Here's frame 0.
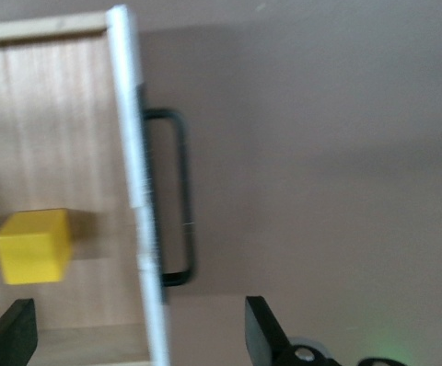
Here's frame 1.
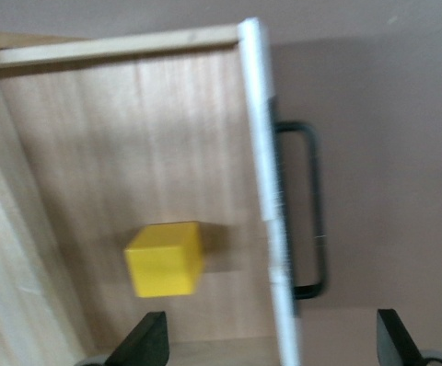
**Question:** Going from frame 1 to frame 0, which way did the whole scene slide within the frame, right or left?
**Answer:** left

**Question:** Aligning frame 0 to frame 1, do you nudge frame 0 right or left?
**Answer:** right

